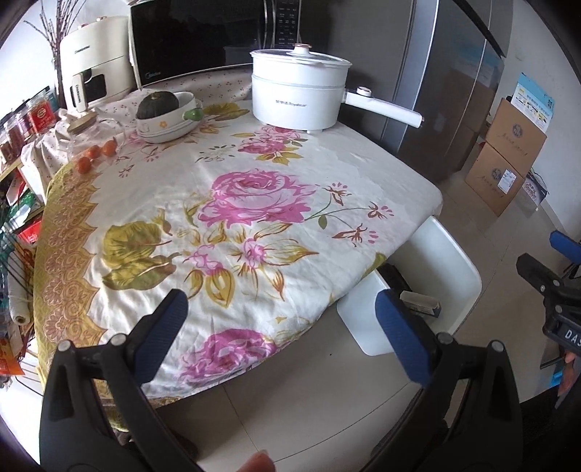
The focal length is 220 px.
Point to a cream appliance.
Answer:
(94,61)

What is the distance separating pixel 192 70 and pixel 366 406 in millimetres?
939

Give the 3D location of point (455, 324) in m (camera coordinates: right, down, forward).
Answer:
(0.285, 0.156, 0.255)

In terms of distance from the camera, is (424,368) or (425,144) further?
(425,144)

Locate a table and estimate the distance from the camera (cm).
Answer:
(254, 189), 34.1 cm

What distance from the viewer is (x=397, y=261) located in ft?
1.70

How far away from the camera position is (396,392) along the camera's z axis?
0.39 m

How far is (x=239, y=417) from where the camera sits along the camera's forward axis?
35.6 centimetres

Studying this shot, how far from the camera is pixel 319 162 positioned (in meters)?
0.40

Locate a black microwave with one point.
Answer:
(203, 36)

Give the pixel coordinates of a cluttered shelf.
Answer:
(21, 145)

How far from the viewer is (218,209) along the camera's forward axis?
0.32 meters

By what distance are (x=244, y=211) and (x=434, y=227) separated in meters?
0.39

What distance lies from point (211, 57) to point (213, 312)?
0.58 meters

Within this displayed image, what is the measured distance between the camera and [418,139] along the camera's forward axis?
1.773 feet

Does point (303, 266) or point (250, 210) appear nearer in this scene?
point (303, 266)

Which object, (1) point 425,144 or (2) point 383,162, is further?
(1) point 425,144

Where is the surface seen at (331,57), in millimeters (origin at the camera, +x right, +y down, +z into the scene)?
(127, -425, 426)

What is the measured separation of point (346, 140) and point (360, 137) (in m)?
0.05

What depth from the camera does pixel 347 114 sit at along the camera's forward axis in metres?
0.66

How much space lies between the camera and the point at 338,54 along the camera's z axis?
56.0cm
